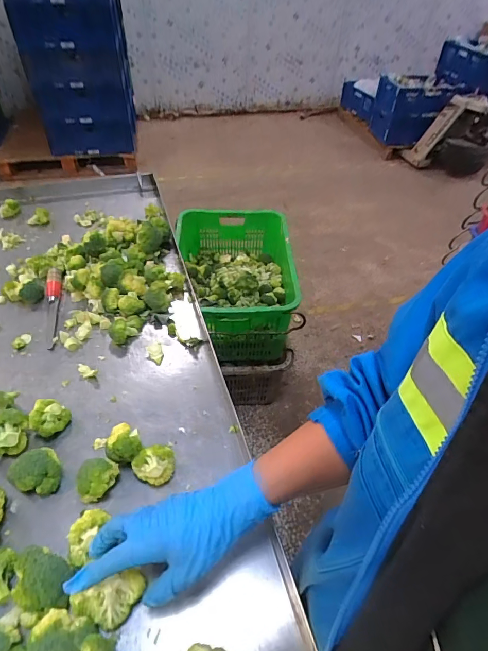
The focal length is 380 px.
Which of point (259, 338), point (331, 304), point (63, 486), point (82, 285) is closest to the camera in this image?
point (63, 486)

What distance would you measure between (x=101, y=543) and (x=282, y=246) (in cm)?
135.8

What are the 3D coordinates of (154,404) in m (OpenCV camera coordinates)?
(-0.135, 0.119, 0.577)

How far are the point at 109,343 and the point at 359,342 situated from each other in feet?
4.40

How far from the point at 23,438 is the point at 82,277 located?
0.31 metres

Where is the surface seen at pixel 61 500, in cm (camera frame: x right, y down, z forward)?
(-22.7, 21.7, 47.3)

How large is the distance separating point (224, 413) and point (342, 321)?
138.5cm

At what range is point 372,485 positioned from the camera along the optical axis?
0.847 ft

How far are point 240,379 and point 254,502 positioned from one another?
3.216ft

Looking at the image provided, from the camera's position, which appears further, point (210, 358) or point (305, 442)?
point (210, 358)

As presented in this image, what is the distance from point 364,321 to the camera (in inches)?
72.08

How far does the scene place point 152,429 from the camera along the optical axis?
55.4 centimetres

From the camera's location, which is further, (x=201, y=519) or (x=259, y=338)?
(x=259, y=338)

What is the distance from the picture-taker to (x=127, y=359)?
0.63 m

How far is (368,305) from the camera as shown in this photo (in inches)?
75.60

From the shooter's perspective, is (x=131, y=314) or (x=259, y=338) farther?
(x=259, y=338)

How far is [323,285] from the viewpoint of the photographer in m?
2.05

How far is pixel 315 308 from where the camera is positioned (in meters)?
1.90

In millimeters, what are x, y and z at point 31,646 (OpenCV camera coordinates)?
(-195, 295, 350)

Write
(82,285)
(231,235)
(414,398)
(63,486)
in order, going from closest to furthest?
1. (414,398)
2. (63,486)
3. (82,285)
4. (231,235)

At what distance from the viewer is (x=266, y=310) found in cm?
112.6

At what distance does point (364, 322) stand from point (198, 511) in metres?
1.60

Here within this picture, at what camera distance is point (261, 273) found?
4.383 ft
